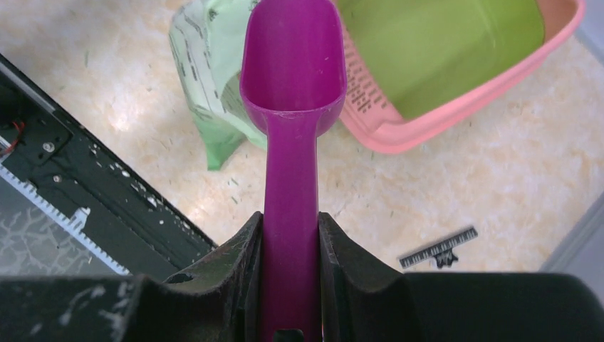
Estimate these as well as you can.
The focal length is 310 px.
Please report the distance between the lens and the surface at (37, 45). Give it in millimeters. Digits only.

475

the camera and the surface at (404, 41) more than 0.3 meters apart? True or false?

True

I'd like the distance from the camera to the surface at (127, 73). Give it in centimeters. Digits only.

48.7

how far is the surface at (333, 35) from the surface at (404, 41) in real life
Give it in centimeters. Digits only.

41.4

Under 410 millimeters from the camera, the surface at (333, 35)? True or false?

True

